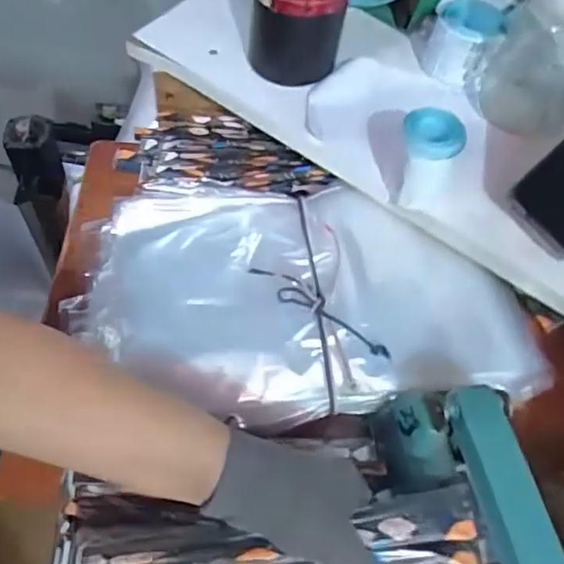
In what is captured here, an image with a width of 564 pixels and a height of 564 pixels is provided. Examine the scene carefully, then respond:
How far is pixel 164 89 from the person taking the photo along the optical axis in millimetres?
560

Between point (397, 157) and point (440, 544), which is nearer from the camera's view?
point (440, 544)

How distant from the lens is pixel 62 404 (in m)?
0.35

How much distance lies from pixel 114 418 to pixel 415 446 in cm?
21.0

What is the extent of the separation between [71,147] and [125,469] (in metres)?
0.90

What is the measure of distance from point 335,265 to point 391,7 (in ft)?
0.93

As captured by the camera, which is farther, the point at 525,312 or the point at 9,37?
the point at 9,37

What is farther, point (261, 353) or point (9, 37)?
point (9, 37)

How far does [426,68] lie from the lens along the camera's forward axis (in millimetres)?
551

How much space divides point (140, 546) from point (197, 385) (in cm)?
12.1

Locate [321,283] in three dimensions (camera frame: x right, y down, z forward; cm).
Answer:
(3.1, 0.0, 47.7)

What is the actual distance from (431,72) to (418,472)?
35.5cm

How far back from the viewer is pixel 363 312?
0.53 meters

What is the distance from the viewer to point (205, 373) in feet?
1.44

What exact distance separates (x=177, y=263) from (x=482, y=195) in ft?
0.84

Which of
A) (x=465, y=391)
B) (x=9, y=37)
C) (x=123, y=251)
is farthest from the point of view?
(x=9, y=37)

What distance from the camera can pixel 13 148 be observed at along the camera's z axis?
0.81m

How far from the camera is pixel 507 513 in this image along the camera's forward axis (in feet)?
1.20

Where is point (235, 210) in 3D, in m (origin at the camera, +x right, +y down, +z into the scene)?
(-0.043, -0.065, 0.513)

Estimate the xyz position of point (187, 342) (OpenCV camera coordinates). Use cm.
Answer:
(-7.5, 4.7, 44.9)

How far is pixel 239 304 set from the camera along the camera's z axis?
1.524 ft

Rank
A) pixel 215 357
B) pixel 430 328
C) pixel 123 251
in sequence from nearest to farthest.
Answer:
pixel 215 357 < pixel 123 251 < pixel 430 328

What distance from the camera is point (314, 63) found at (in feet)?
1.68
